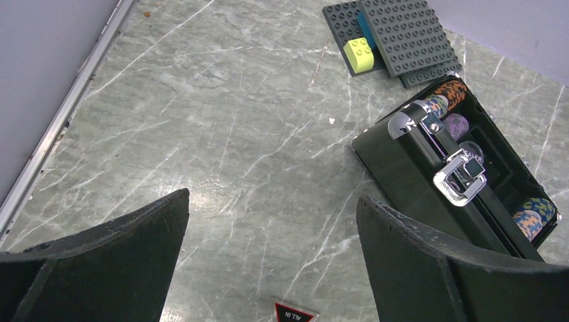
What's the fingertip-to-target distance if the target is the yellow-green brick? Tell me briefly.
My estimate: 37.8 cm.

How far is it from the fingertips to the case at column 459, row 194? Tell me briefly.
Looks like 12.5 cm.

